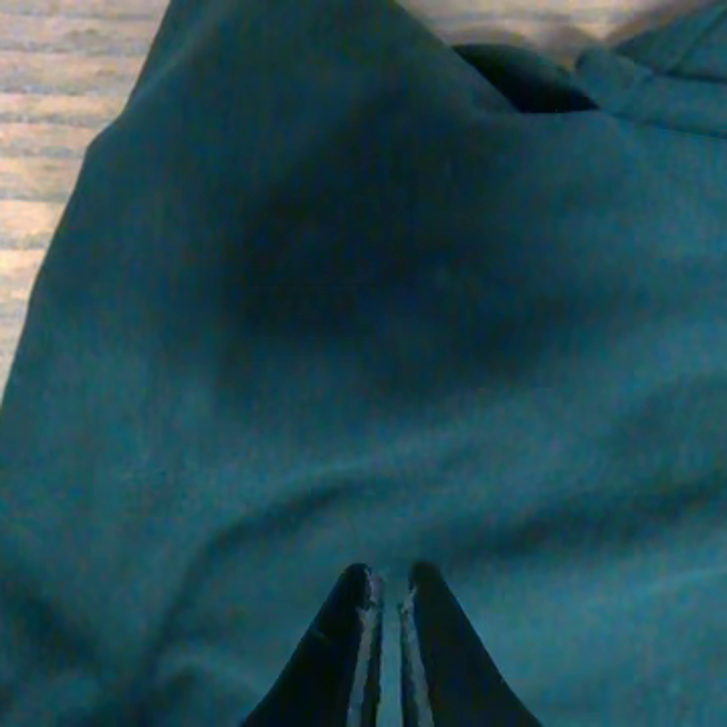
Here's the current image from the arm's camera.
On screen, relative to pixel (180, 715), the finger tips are higher.
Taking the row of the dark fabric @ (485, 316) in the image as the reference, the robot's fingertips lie below it.
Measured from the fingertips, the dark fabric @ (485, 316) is 12.4 centimetres away.
